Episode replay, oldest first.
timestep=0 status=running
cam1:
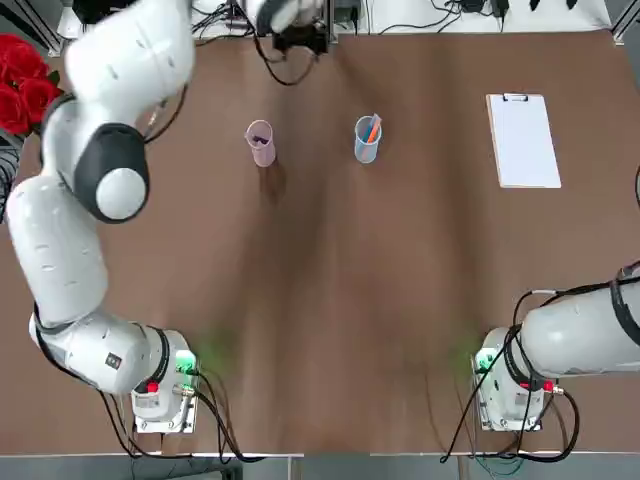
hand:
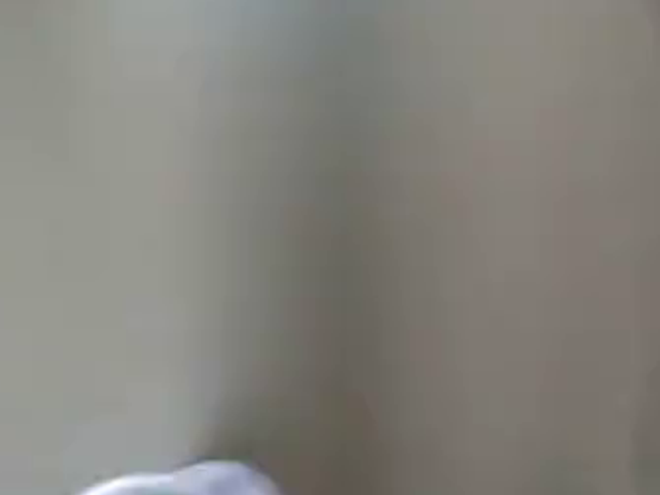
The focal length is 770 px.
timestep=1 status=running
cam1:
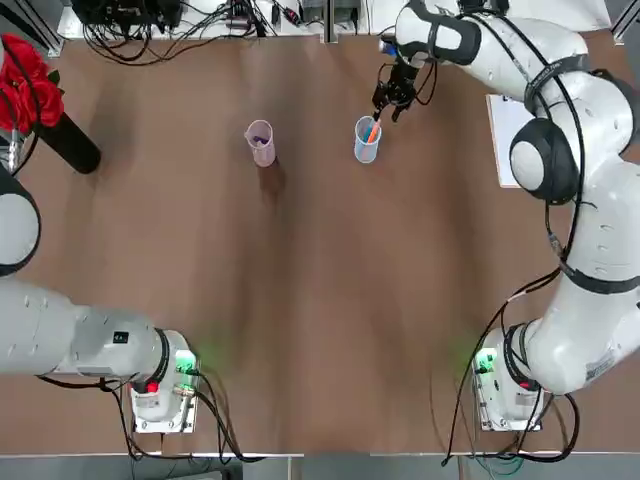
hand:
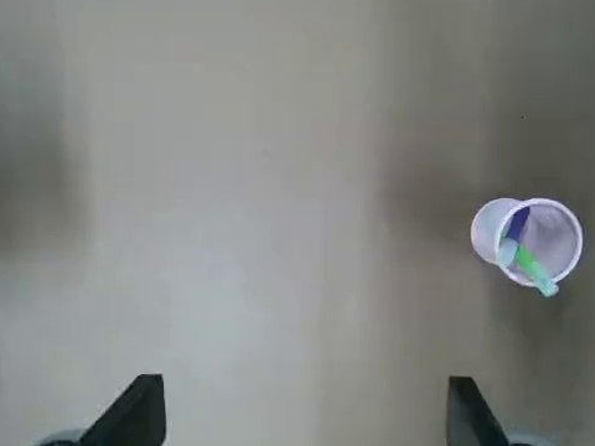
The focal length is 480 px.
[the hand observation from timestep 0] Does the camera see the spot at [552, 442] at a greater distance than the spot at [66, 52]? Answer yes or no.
No.

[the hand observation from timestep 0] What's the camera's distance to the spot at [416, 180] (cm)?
The camera is 47 cm from the spot at [416, 180].

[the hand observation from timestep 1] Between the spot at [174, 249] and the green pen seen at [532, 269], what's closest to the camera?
The green pen seen at [532, 269], it seems.

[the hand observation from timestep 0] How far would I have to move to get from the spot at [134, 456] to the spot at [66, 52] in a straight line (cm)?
Around 27 cm.

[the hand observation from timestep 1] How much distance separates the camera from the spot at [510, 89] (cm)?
Estimated at 54 cm.

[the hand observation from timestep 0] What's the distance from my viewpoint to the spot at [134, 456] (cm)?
Depth: 49 cm.

